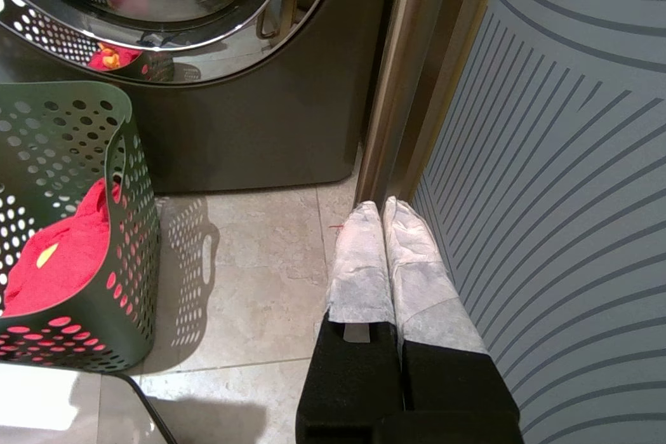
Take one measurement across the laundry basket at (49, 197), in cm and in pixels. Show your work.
True size ≈ 43.5 cm
Endpoints: (49, 83), (49, 364)
Apparent size = 364 - 83 = 281 px
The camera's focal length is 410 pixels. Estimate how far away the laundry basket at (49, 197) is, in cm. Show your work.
Distance from the camera = focal length · true size / apparent size = 410 · 43.5 / 281 = 63.5 cm
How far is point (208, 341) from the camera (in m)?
0.748
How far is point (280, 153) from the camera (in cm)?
87.9
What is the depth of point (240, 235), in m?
0.890
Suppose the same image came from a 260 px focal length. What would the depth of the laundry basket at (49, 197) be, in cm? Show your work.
Distance from the camera = focal length · true size / apparent size = 260 · 43.5 / 281 = 40.2 cm
